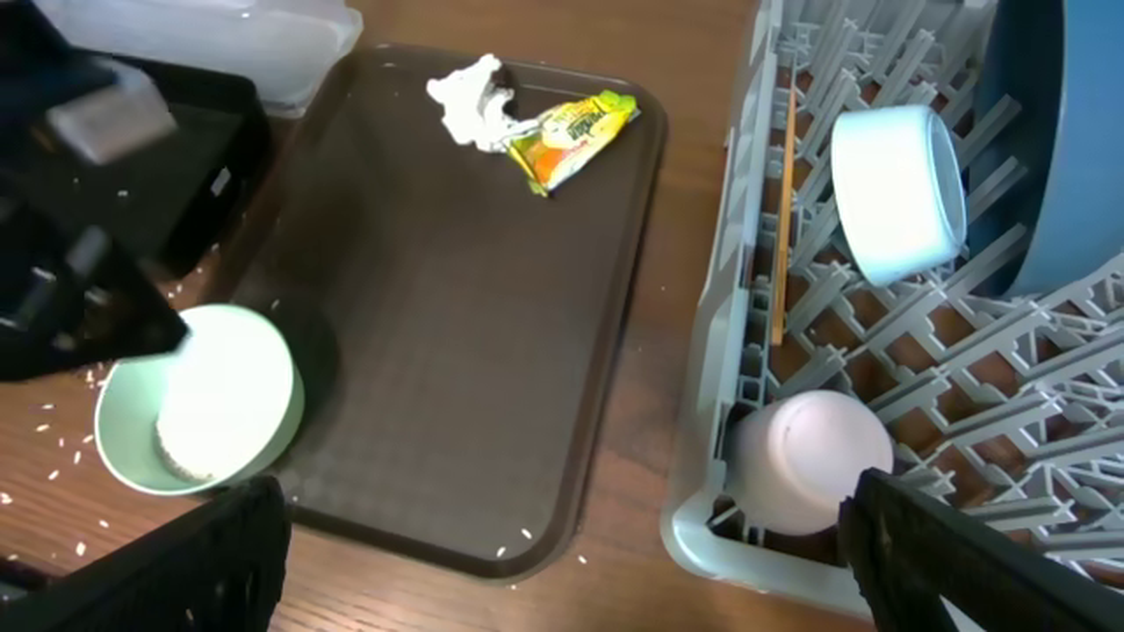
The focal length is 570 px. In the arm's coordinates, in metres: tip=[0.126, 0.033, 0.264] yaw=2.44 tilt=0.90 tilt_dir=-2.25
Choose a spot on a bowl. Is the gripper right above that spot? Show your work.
Bowl: at (220, 388)
Going straight down, the gripper lands at: (572, 580)
Error right in the picture ≈ -0.232 m
Error up in the picture ≈ 0.113 m
Picture right, in the arm's axes = (cos(yaw), sin(yaw)) = (cos(2.44), sin(2.44)) = (-0.764, 0.645)
Picture up, in the arm's axes = (-sin(yaw), cos(yaw)) = (-0.645, -0.764)
Move = error right * picture right + error up * picture up = -0.232 * (-0.764, 0.645) + 0.113 * (-0.645, -0.764) = (0.104, -0.236) m
Target = tip + move = (0.126, 0.033) + (0.104, -0.236) = (0.230, -0.203) m
Length of the move = sqrt(0.104^2 + (-0.236)^2) = 0.258 m
Lined up (within 0.02 m)? 0.258 >= 0.02, so no
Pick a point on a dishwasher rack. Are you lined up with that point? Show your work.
Dishwasher rack: at (1015, 457)
Going straight down, the gripper lands at: (572, 580)
Error right in the picture ≈ 0.274 m
Error up in the picture ≈ 0.068 m
Picture right, in the arm's axes = (cos(yaw), sin(yaw)) = (cos(2.44), sin(2.44)) = (-0.764, 0.645)
Picture up, in the arm's axes = (-sin(yaw), cos(yaw)) = (-0.645, -0.764)
Move = error right * picture right + error up * picture up = 0.274 * (-0.764, 0.645) + 0.068 * (-0.645, -0.764) = (-0.253, 0.125) m
Target = tip + move = (0.126, 0.033) + (-0.253, 0.125) = (-0.127, 0.158) m
Length of the move = sqrt((-0.253)^2 + 0.125^2) = 0.282 m
Lined up (within 0.02 m)? 0.282 >= 0.02, so no
